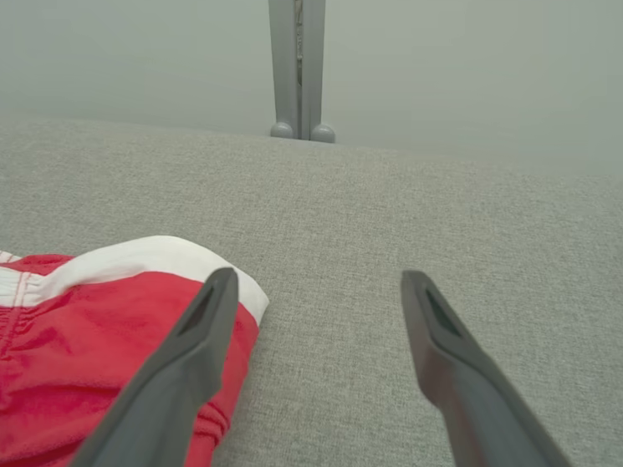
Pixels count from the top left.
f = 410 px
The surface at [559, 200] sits 33 cm from the camera.
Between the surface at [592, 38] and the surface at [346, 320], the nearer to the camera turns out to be the surface at [346, 320].
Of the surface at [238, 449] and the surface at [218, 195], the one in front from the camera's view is the surface at [238, 449].
